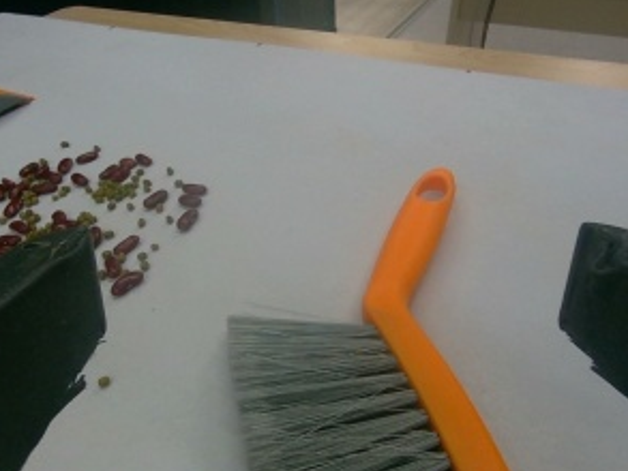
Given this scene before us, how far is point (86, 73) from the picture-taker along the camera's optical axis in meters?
0.435

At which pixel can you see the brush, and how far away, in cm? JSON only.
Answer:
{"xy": [380, 405], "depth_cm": 17.1}

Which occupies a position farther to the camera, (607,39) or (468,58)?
(607,39)

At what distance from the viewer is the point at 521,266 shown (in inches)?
8.97

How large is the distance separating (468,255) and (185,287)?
14.1 centimetres

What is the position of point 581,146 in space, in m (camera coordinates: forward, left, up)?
(0.302, -0.170, 0.057)

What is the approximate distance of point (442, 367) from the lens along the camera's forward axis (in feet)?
0.571

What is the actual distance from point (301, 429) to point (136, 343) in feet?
0.283

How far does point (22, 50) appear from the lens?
0.493 metres

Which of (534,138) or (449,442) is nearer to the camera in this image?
(449,442)

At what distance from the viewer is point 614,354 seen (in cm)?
7.6

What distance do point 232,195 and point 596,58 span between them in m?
1.414

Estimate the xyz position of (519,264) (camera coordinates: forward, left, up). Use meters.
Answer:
(0.230, -0.100, -0.014)

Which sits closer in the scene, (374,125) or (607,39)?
(374,125)

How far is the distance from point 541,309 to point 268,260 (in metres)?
0.129

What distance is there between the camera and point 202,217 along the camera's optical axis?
0.269m

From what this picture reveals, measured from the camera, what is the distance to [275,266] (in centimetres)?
23.6

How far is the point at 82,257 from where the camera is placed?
0.243 feet
